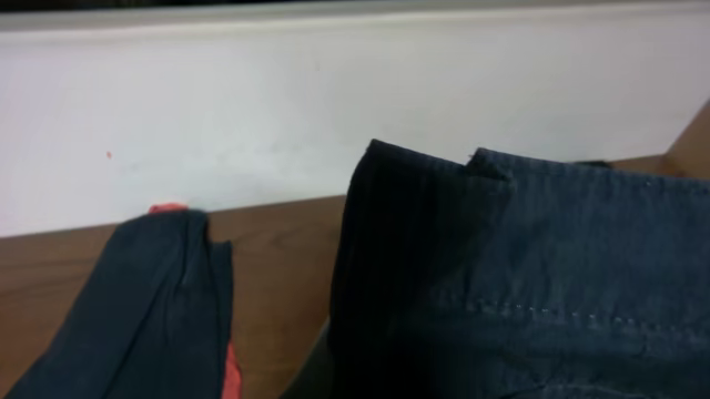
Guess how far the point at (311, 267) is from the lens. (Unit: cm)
66 cm, roughly.
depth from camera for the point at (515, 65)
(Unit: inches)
Looks like 26 in.
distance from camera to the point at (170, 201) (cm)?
The point at (170, 201) sits about 70 cm away.
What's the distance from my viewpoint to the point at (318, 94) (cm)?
Looks like 61 cm.
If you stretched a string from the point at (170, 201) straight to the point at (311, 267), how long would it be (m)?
roughly 0.31 m
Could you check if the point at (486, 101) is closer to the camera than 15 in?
no
